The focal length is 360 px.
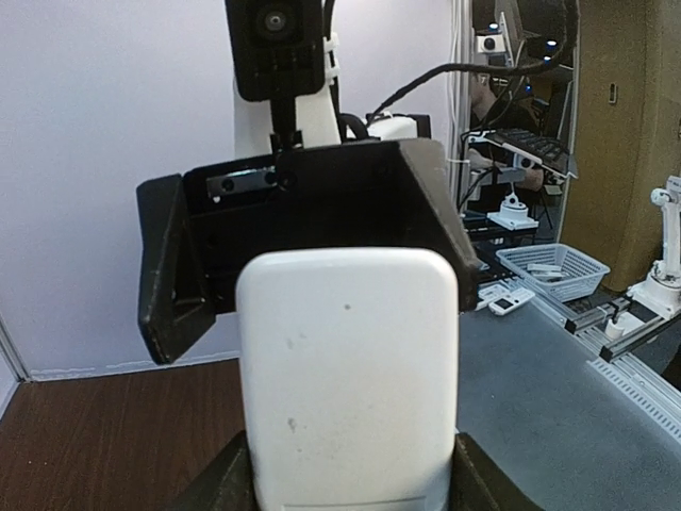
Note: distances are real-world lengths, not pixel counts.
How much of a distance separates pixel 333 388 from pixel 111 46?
25.90 inches

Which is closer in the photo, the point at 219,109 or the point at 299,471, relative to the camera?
the point at 299,471

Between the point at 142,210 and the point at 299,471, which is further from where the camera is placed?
the point at 142,210

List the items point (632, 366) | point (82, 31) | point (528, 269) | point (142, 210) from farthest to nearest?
point (528, 269) > point (632, 366) > point (82, 31) > point (142, 210)

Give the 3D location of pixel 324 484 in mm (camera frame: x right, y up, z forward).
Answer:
(-6, -54, 78)

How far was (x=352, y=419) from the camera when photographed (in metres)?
0.079

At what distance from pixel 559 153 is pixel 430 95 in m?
0.285

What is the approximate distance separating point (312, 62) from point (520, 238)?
129.9 centimetres

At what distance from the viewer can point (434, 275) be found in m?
0.081

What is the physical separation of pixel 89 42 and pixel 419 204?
65.3cm

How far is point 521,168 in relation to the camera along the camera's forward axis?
76.7 cm

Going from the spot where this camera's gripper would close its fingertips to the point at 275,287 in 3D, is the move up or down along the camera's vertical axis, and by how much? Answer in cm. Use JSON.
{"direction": "up", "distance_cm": 4.8}

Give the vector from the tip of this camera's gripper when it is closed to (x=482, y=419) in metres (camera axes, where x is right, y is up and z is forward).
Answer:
(0.207, -0.186, 0.406)

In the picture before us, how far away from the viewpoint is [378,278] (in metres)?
0.080

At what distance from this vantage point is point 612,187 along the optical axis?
2.071m

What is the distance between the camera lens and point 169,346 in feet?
0.272

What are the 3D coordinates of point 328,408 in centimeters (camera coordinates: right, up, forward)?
(-0.5, -3.3, 7.9)

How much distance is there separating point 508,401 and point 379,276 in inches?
22.03

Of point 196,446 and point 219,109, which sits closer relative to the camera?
point 196,446

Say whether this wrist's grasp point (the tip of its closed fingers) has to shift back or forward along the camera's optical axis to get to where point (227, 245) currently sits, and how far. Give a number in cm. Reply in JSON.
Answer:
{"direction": "forward", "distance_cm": 5.7}

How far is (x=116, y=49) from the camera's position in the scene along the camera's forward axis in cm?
43.4

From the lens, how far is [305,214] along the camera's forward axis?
150mm

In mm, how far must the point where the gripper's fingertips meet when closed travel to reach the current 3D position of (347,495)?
16

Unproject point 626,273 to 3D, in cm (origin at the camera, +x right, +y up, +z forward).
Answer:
(204.0, -4.8, 209.9)

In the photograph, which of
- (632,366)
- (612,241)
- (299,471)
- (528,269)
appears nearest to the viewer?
(299,471)

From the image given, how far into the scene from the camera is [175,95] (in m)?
0.499

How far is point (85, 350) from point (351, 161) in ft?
2.523
